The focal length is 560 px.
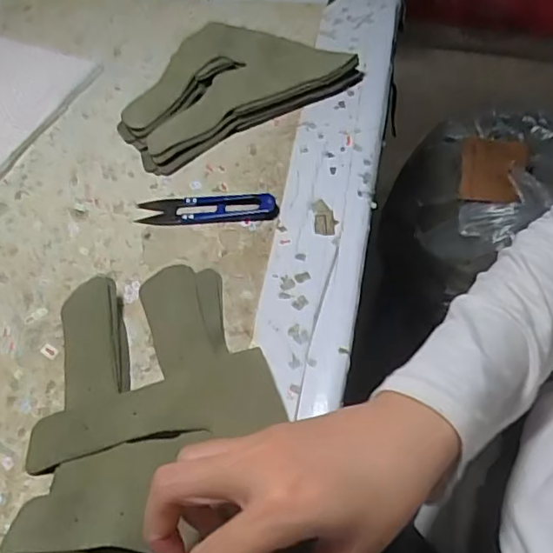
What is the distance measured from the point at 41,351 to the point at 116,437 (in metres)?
0.09

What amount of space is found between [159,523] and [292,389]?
0.12 m

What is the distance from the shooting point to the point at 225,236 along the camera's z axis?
40.5 centimetres

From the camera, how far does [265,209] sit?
1.333 feet

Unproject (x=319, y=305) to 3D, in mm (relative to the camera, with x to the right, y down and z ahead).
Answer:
(28, 19, 369)

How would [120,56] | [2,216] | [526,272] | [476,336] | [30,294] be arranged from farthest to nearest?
[120,56] > [2,216] > [30,294] > [526,272] > [476,336]

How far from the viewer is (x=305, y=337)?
35.8 cm

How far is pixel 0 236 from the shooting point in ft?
1.37

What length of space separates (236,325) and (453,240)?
0.27 meters

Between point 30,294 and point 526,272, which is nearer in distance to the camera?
point 526,272

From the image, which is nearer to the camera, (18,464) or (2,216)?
(18,464)

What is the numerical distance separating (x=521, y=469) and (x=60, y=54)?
515 millimetres

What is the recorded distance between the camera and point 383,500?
237 millimetres

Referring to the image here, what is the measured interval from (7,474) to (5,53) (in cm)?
41.2

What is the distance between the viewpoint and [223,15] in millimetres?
577

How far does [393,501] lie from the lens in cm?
23.9

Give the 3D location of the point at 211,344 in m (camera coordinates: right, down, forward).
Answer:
(-0.040, 0.042, 0.344)

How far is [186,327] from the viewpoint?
14.01 inches

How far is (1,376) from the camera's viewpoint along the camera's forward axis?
355 mm

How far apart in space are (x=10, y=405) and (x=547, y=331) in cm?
32.0

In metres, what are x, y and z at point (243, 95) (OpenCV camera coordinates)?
(-0.028, -0.155, 0.481)

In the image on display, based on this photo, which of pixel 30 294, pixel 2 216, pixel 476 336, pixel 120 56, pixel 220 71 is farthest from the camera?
pixel 120 56

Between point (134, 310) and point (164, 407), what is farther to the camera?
point (134, 310)
